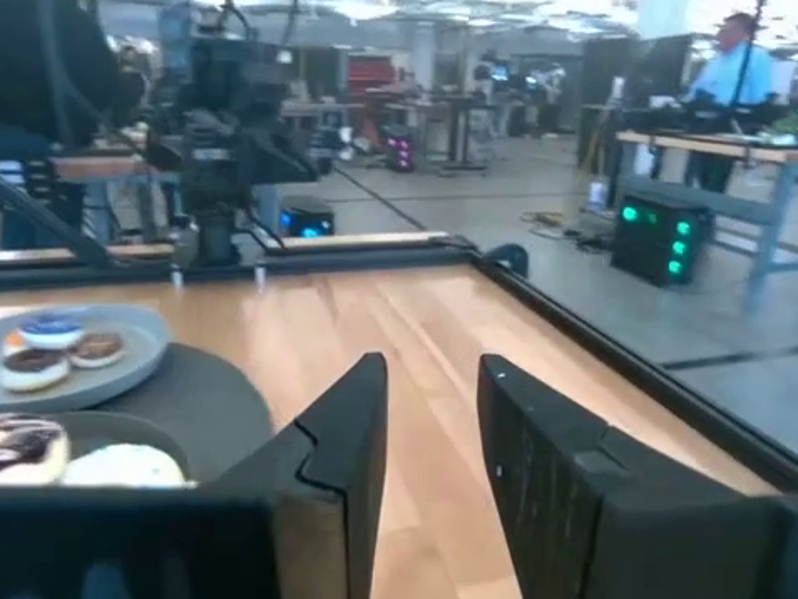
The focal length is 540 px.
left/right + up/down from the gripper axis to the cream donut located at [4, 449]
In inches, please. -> 7.8 left / 4.3 down
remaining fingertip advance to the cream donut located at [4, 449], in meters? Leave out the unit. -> 0.129
